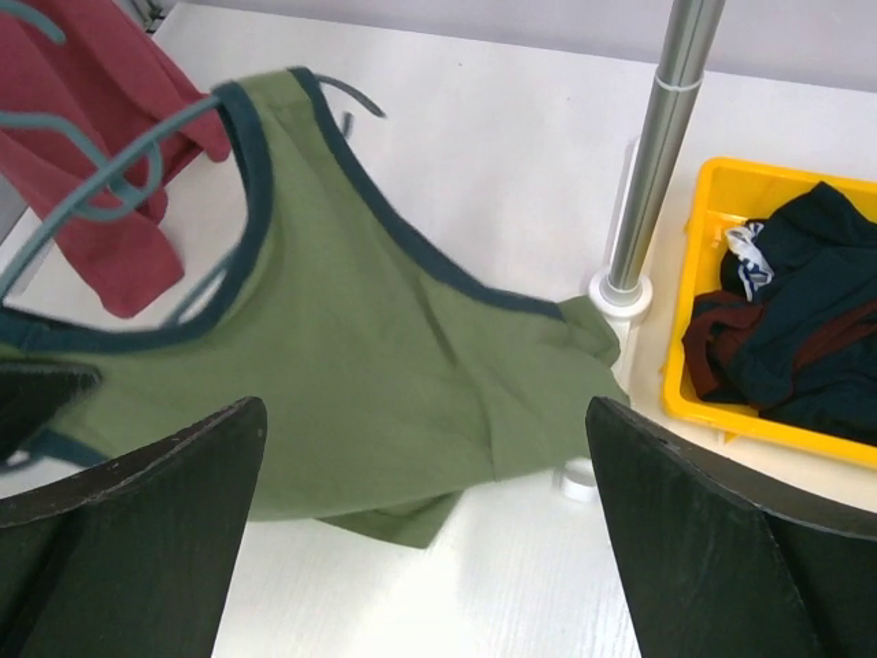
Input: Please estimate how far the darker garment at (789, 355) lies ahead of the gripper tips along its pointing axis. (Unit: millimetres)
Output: Approximately 167 mm.
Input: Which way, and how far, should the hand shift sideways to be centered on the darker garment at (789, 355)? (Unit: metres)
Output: Right 0.273 m.
